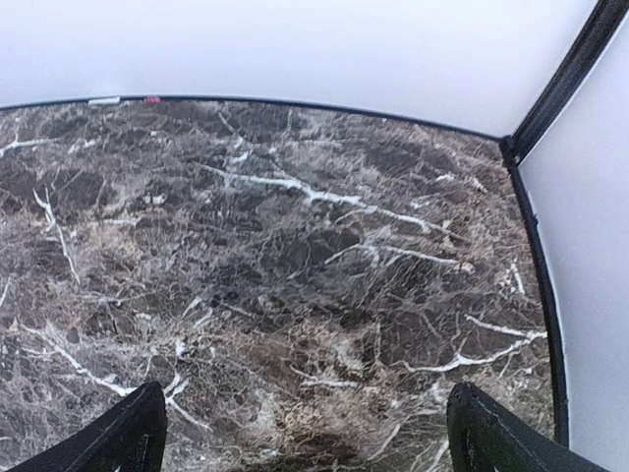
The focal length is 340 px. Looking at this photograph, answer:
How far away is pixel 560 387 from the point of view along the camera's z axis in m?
0.30

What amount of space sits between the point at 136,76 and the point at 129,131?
9.6 centimetres

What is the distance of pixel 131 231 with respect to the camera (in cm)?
32.6

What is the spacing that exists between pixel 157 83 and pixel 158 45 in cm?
6.6

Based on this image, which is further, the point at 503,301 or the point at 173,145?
the point at 173,145

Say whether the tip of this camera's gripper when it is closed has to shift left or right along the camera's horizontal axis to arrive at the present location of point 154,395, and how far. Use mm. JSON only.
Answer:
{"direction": "left", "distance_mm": 47}

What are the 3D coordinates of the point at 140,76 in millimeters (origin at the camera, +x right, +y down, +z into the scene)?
(-241, -234, 414)

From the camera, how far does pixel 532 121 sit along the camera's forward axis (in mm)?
424

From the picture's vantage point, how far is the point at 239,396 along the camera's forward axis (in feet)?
0.86

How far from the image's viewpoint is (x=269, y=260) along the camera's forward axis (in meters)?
0.33

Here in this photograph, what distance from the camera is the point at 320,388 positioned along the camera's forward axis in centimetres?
27.1

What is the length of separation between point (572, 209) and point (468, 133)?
0.20 metres

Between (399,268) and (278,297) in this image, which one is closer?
(278,297)

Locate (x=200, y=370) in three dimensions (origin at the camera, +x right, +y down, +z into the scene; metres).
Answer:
(-0.091, 0.116, 0.269)

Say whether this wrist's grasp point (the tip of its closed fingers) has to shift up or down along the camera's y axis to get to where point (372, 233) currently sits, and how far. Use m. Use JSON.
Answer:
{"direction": "up", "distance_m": 0.055}

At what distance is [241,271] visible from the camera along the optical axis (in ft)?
1.04

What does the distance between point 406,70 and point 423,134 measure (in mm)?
92

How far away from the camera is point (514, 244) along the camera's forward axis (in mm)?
363

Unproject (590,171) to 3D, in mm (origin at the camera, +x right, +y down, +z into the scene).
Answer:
(379, -87, 331)

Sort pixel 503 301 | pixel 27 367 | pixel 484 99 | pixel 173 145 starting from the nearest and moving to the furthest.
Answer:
pixel 27 367 < pixel 503 301 < pixel 173 145 < pixel 484 99

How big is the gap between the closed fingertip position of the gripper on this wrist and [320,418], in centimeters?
19.5

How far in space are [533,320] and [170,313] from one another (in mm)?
386

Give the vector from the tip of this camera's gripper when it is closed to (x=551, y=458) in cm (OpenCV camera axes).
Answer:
(5.2, -0.4, -4.6)

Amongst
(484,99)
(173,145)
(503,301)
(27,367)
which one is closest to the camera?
(27,367)

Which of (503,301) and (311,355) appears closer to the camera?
(311,355)

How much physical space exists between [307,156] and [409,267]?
0.575 feet

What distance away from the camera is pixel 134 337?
0.28m
